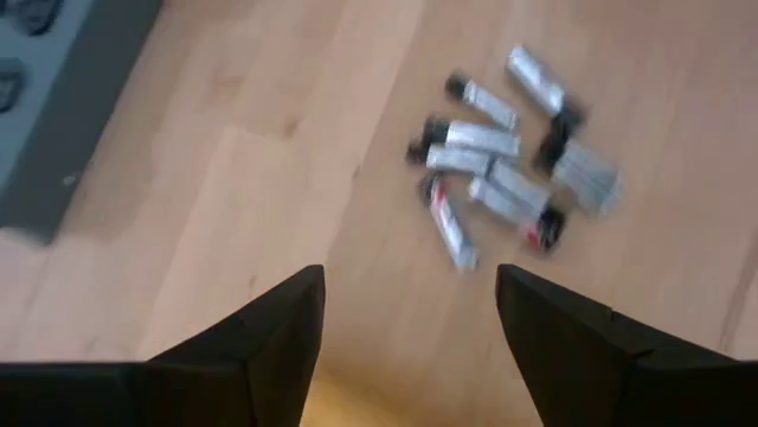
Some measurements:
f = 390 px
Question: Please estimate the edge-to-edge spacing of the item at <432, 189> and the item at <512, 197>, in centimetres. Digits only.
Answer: 0.9

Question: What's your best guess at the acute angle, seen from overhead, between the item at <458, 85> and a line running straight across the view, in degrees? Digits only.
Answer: 41

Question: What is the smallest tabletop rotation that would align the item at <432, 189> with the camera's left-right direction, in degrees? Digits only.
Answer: 67

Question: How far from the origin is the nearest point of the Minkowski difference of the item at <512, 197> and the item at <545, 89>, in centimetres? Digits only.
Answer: 3.2

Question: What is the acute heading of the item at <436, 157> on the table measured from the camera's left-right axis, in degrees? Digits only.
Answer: 15

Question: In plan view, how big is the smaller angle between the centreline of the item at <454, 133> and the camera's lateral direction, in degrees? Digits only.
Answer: 13

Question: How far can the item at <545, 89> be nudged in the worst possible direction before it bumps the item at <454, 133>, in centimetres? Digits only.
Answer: 1.7

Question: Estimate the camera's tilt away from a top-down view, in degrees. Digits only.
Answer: 14

